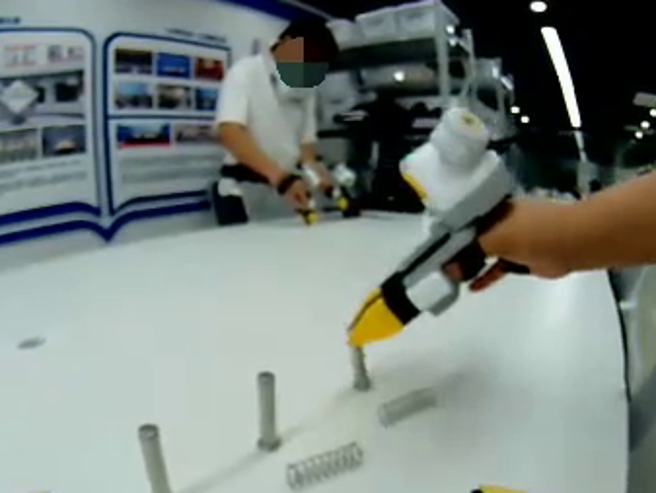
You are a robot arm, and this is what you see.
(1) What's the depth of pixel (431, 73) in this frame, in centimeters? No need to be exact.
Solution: It's roughly 335 centimeters from the lens.
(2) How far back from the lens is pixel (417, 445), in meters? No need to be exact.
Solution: The depth is 0.27 meters.
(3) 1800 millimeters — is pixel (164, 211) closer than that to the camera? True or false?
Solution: false
